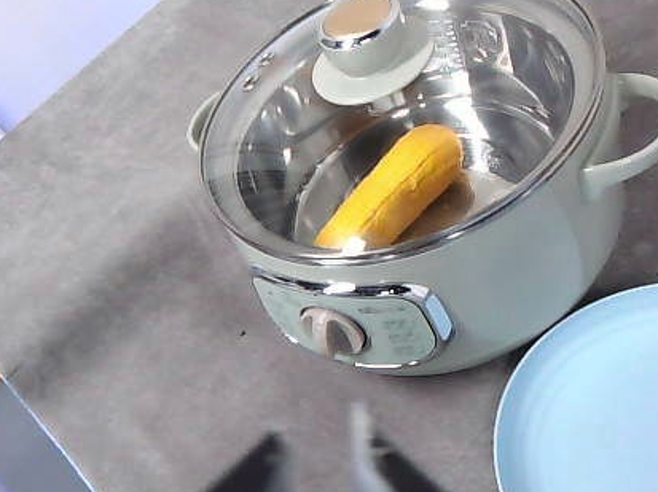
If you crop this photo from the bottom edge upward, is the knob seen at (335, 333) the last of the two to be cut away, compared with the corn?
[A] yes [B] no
[B]
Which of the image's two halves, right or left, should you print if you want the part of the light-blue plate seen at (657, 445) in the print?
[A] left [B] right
[B]
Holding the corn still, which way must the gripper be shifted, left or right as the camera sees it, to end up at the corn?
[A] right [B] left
[A]
